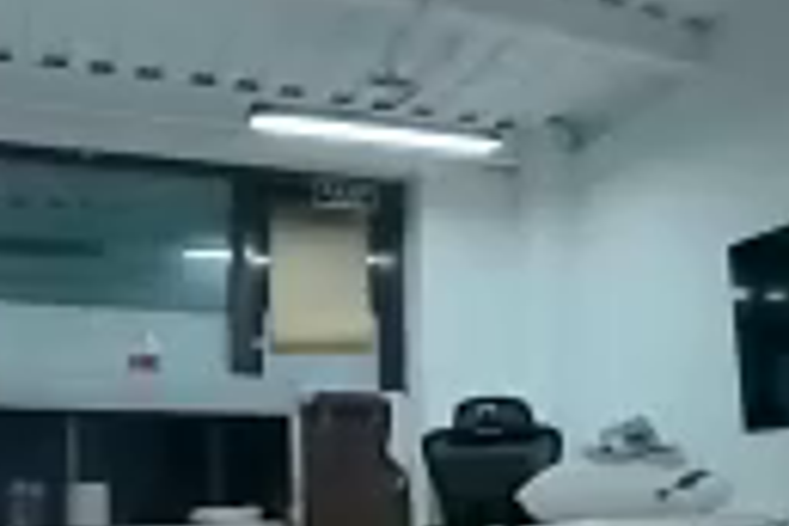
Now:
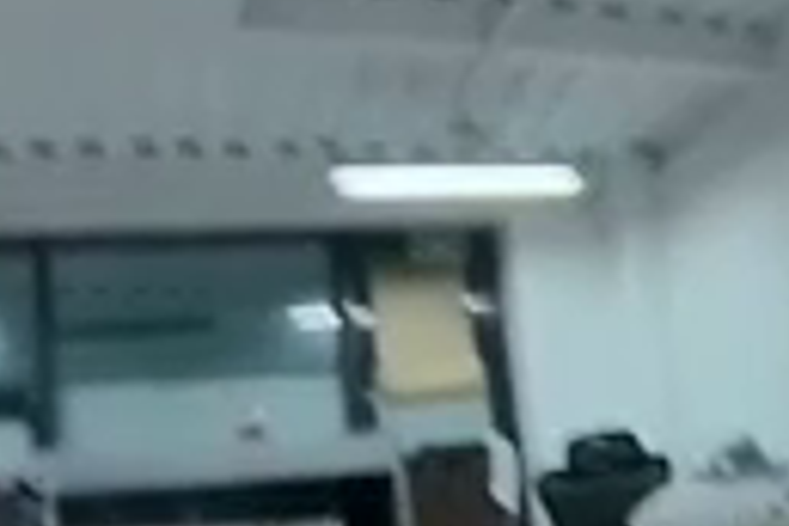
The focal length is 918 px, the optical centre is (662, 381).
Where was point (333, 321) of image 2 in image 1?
[227, 259]
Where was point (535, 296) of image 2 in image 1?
[438, 257]
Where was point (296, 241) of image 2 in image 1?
[200, 174]
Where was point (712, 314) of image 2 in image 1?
[615, 296]
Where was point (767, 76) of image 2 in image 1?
[700, 70]
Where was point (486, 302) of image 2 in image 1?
[388, 258]
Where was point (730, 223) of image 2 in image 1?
[644, 208]
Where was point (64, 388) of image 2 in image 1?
out of view
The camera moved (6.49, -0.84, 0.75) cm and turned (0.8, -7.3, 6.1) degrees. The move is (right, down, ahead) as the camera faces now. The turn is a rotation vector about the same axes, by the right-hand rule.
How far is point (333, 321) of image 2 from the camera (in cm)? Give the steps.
Match in image 1: (227, 259)
Lens distortion: too large to triangulate
Depth by eye ≈ 464.3 cm
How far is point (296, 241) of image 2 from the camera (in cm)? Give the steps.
Match in image 1: (200, 174)
Lens distortion: too large to triangulate
Depth by eye ≈ 459.7 cm
